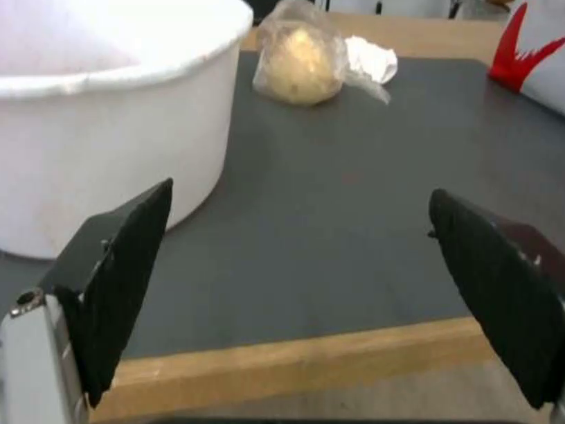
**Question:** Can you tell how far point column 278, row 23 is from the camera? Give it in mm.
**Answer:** The camera is 360 mm from point column 278, row 23.

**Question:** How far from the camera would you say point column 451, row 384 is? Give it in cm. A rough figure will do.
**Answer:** Roughly 106 cm.

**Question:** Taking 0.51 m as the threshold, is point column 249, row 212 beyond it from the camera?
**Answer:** no

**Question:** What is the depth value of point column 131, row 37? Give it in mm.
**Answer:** It's roughly 310 mm from the lens.

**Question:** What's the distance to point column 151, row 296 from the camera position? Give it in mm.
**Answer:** Point column 151, row 296 sits about 184 mm away.

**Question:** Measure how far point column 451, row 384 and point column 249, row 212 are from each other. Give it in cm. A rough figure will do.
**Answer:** About 106 cm.

